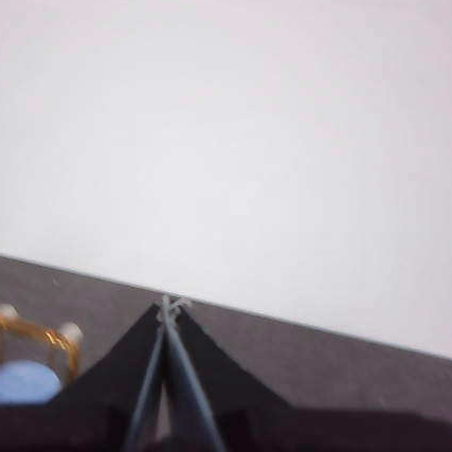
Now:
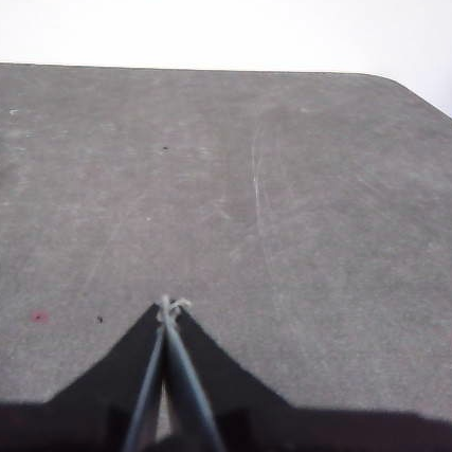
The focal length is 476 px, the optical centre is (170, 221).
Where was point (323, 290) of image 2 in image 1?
out of view
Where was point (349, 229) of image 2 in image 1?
out of view
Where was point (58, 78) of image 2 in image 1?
hidden
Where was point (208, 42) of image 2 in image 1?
[314, 305]
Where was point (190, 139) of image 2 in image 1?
hidden
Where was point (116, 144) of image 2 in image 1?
hidden
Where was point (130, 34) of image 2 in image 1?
[250, 286]
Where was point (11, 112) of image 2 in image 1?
hidden
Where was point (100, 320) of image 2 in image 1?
out of view
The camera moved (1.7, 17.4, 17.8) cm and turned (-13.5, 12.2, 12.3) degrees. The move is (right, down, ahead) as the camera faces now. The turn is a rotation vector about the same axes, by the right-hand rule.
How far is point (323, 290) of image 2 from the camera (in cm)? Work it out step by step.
In image 1: out of view, so can't triangulate
Depth ≈ 32.1 cm
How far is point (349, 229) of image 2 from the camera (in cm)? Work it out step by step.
In image 1: out of view, so can't triangulate
Depth ≈ 38.5 cm
